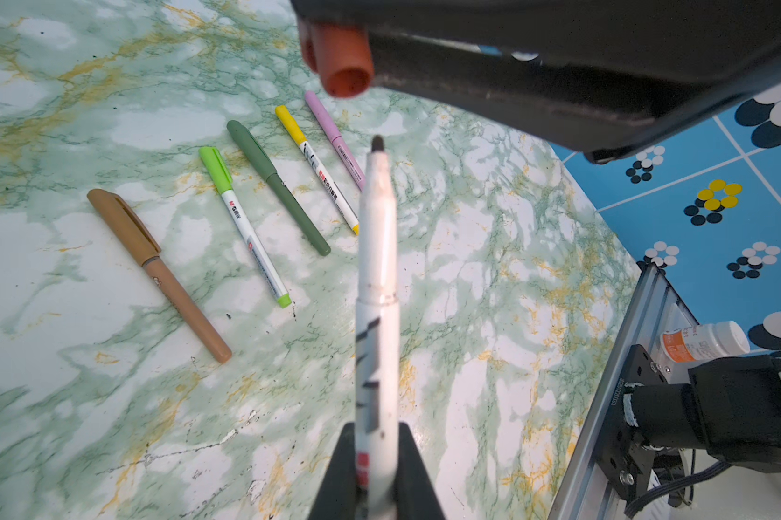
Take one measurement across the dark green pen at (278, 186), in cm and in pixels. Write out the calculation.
Physical span ≈ 13.8 cm
Opposite edges: (231, 120), (327, 254)
Apparent span = √((327 − 231)² + (254 − 120)²) = 165 px
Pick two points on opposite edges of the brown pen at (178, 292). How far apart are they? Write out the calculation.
Physical span ≈ 13.8 cm
Opposite edges: (97, 188), (229, 358)
Apparent span = √((229 − 97)² + (358 − 188)²) = 215 px
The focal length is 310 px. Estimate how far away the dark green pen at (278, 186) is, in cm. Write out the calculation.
Depth = focal length × physical span ÷ apparent span = 310 × 13.8 ÷ 165 = 25.9 cm
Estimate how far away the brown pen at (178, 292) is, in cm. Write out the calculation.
Depth = focal length × physical span ÷ apparent span = 310 × 13.8 ÷ 215 = 19.9 cm
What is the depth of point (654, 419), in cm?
35.2
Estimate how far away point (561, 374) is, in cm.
36.2
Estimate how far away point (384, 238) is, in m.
0.07
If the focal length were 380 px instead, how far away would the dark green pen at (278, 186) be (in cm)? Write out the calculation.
Depth = focal length × physical span ÷ apparent span = 380 × 13.8 ÷ 165 = 31.8 cm
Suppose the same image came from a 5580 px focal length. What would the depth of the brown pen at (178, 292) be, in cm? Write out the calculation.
Depth = focal length × physical span ÷ apparent span = 5580 × 13.8 ÷ 215 = 358.2 cm
